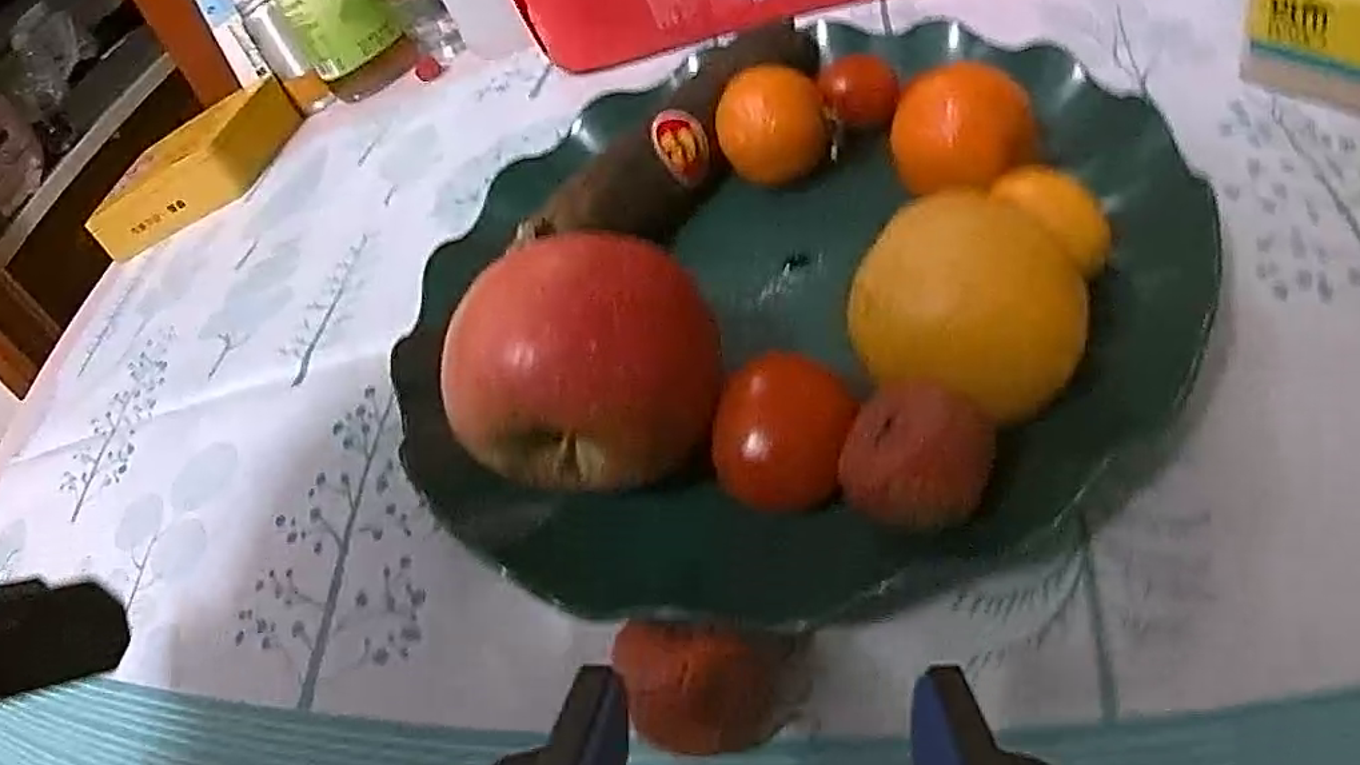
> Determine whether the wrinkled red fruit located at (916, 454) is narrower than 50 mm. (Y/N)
Y.
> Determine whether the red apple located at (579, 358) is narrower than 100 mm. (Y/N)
Y.
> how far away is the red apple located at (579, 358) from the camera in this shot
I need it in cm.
16.2 cm.
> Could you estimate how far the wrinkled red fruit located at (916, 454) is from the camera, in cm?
15.2 cm.
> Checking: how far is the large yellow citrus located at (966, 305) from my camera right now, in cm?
15.8 cm.
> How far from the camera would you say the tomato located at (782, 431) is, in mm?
172 mm.
